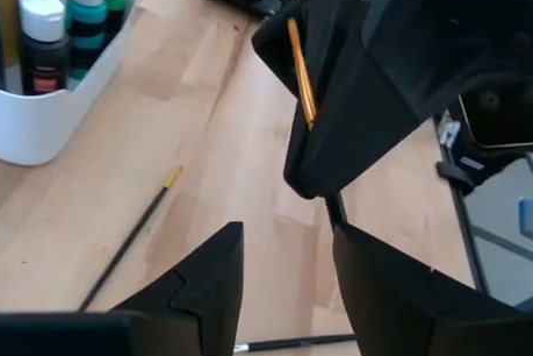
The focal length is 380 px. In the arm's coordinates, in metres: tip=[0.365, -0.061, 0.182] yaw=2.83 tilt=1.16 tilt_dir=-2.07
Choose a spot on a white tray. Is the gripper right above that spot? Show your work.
White tray: pixel (20, 132)
Where the gripper would land: below the picture
Offset right in the picture ~ -0.134 m
Offset up in the picture ~ 0.141 m
Picture right, in the arm's axes = (cos(yaw), sin(yaw)) = (cos(2.83), sin(2.83)) = (-0.952, 0.307)
Picture up, in the arm's axes = (-sin(yaw), cos(yaw)) = (-0.307, -0.952)
Move = offset right * picture right + offset up * picture up = -0.134 * (-0.952, 0.307) + 0.141 * (-0.307, -0.952) = (0.084, -0.175) m
New position = tip + move = (0.365, -0.061) + (0.084, -0.175) = (0.449, -0.236) m
Length of the move = sqrt(0.084**2 + (-0.175)**2) = 0.194 m
Lined up (within 0.02 m)? 0.194 >= 0.02, so no
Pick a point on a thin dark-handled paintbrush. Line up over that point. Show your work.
Thin dark-handled paintbrush: pixel (175, 173)
Where the gripper would land: below the picture
Offset right in the picture ~ -0.018 m
Offset up in the picture ~ 0.180 m
Picture right, in the arm's axes = (cos(yaw), sin(yaw)) = (cos(2.83), sin(2.83)) = (-0.952, 0.307)
Picture up, in the arm's axes = (-sin(yaw), cos(yaw)) = (-0.307, -0.952)
Move = offset right * picture right + offset up * picture up = -0.018 * (-0.952, 0.307) + 0.180 * (-0.307, -0.952) = (-0.038, -0.177) m
New position = tip + move = (0.365, -0.061) + (-0.038, -0.177) = (0.327, -0.238) m
Length of the move = sqrt((-0.038)**2 + (-0.177)**2) = 0.181 m
Lined up already (within 0.02 m)? 0.181 >= 0.02, so no
